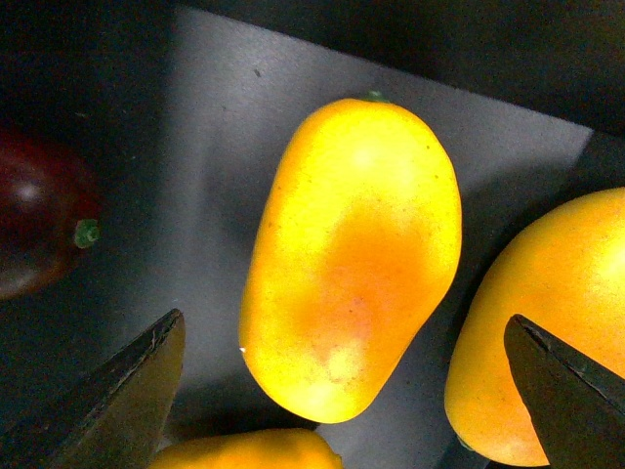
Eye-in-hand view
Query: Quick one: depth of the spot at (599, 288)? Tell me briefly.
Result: I'd say 11.7 cm.
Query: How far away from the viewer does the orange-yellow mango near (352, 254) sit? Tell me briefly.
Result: The camera is 10.7 cm from the orange-yellow mango near (352, 254).
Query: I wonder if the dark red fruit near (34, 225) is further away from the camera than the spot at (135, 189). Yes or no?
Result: no
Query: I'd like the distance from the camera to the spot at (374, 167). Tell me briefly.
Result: Around 10.3 cm.
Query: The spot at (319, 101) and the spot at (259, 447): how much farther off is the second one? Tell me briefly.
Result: Close to 4.1 cm.
